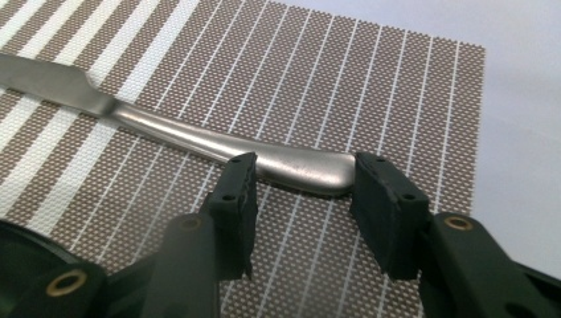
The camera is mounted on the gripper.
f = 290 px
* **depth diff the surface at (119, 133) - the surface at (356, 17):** -0.8 in
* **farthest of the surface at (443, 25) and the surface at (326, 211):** The surface at (443, 25)
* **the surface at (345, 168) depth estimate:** 4.4 in
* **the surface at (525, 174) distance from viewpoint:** 4.5 in
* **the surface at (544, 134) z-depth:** 4.7 in
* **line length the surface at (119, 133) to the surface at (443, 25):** 6.6 in
